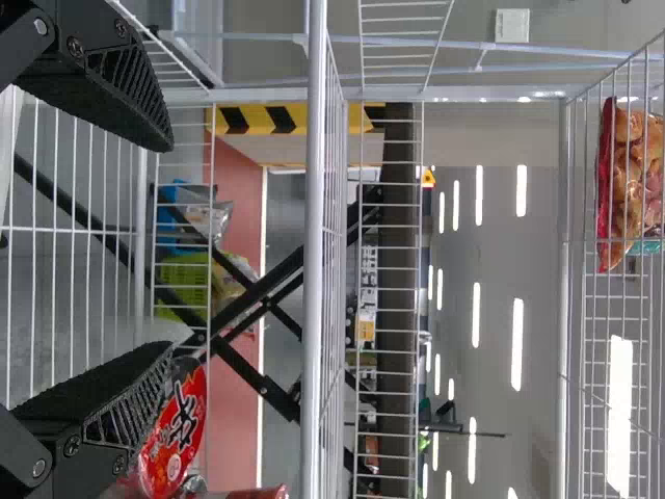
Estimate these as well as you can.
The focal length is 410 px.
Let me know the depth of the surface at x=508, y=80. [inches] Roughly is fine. Around 56 inches
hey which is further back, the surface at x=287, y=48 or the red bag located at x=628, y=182 The surface at x=287, y=48
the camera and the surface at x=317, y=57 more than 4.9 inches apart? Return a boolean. True
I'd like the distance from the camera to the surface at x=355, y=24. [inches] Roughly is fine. Around 60 inches
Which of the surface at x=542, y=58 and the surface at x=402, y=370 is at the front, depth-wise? The surface at x=402, y=370
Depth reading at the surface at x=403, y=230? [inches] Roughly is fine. Around 18 inches
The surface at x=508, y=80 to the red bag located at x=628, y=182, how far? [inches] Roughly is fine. Around 49 inches
